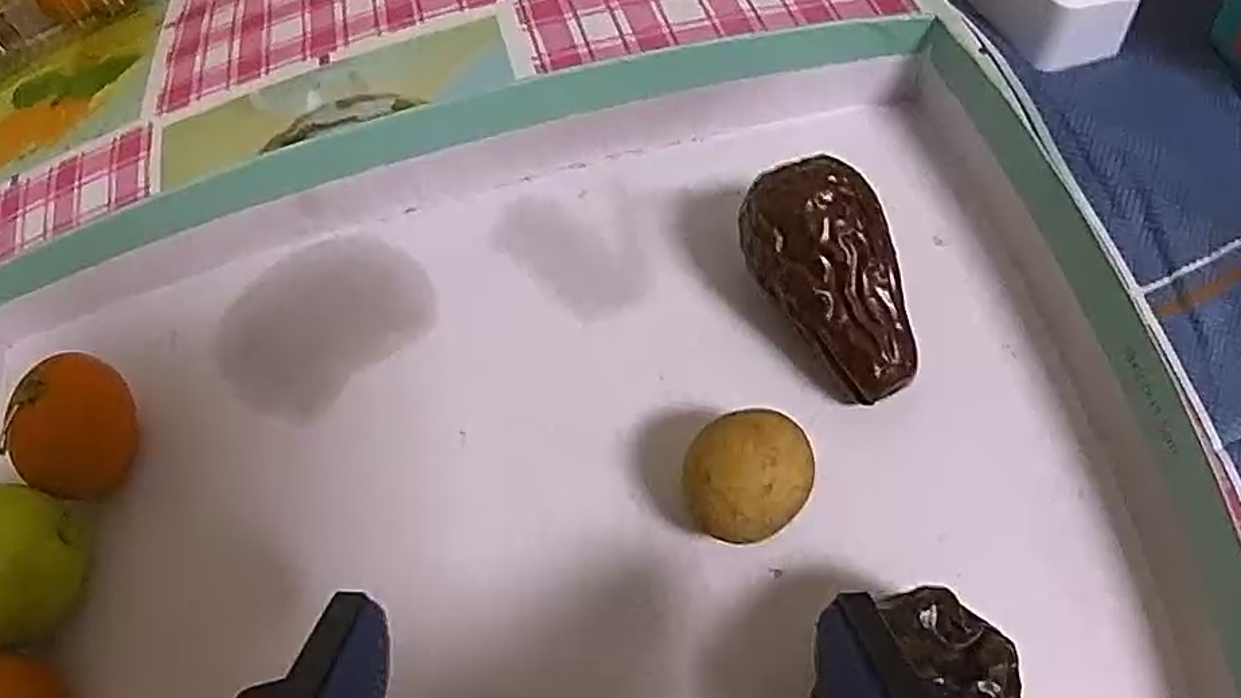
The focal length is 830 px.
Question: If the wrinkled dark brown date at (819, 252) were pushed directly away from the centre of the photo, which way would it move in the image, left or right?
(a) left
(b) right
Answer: b

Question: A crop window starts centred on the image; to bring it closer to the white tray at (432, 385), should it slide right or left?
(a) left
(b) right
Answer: a

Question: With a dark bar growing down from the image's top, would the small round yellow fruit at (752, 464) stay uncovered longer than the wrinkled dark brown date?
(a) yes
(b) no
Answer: a

